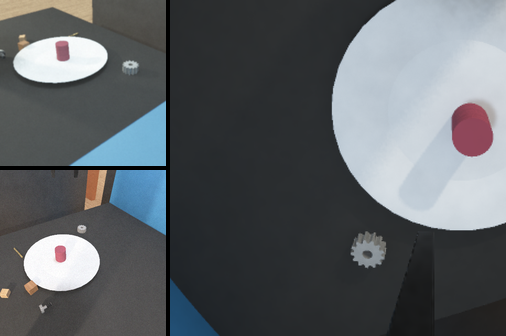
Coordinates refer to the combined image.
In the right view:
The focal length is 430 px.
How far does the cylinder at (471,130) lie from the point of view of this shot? Approximately 38 cm.
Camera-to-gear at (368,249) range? Approximately 50 cm.
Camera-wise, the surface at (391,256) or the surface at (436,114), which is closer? The surface at (436,114).
